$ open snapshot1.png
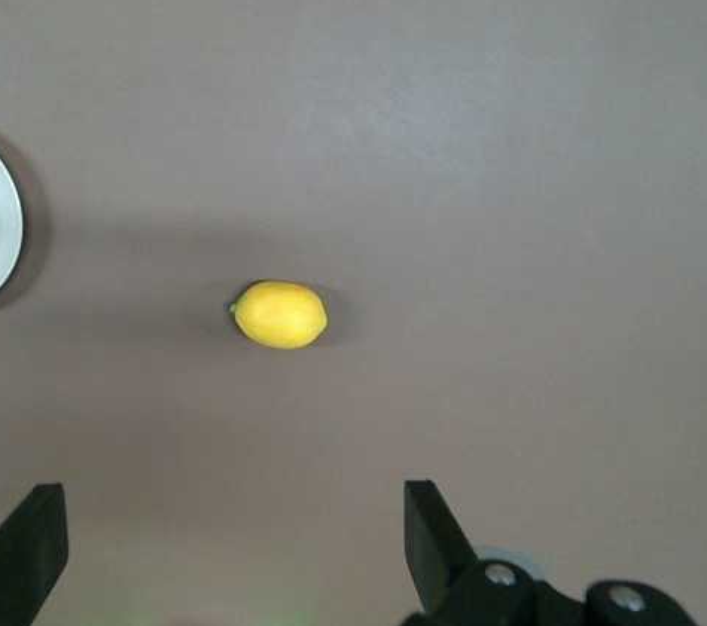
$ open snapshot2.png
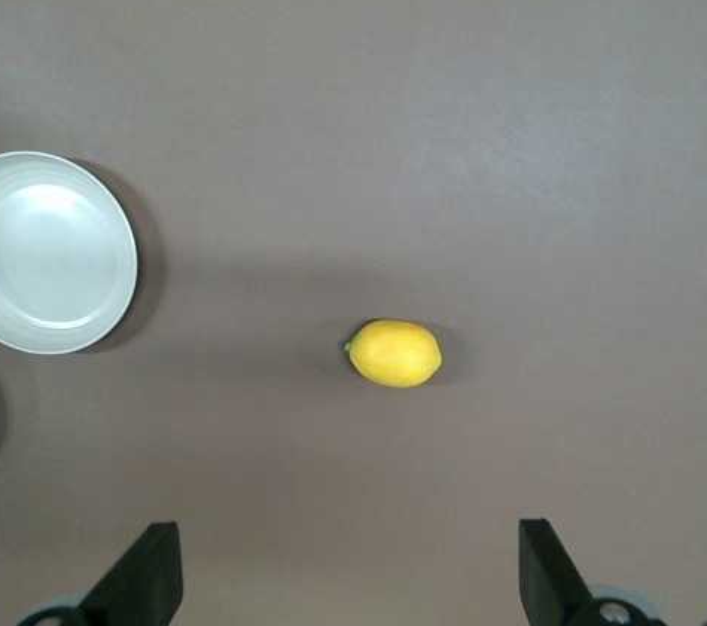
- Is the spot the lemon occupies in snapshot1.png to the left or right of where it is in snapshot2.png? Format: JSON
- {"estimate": "left"}
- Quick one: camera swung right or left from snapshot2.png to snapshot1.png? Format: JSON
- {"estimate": "right"}
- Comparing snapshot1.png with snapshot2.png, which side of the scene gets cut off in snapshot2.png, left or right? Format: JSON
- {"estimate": "right"}
